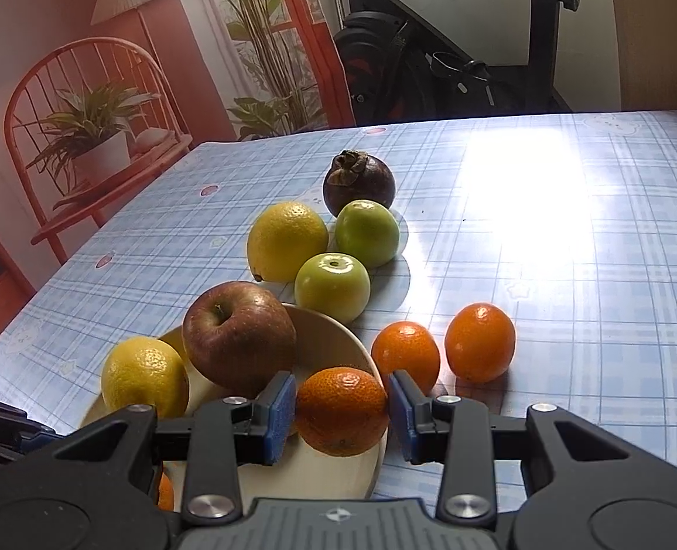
How far away does the tabletop seen at (605, 267) sit from the point where this was shot? Say it as you would aloud.
twenty-four centimetres

What's the straight distance from the tabletop seen at (605, 267) over to the table seen at (633, 237)? Say it as you would aloud.
four centimetres

Camera distance of the table seen at (633, 237)? Say it as you would aloud.
twenty-five centimetres

camera distance: pixel (658, 416) less than the exercise bike seen at (426, 34)?
yes

